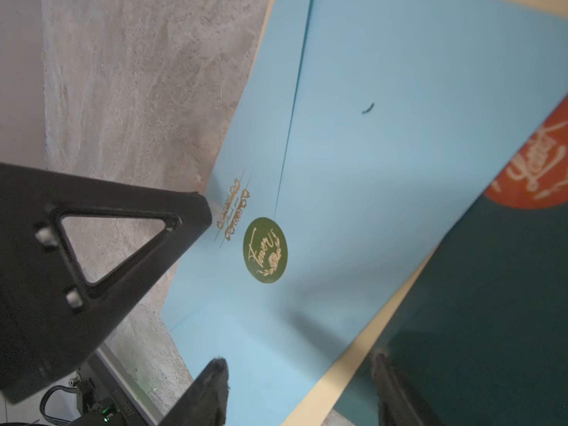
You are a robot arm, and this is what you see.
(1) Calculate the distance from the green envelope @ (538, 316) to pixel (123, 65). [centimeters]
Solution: About 28.9 centimeters
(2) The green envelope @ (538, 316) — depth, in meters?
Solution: About 0.071 meters
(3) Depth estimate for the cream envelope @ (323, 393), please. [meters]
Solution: About 0.117 meters
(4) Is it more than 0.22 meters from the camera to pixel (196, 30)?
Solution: No
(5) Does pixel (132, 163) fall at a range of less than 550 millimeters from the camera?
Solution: Yes
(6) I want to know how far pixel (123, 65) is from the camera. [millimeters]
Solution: About 220 millimeters
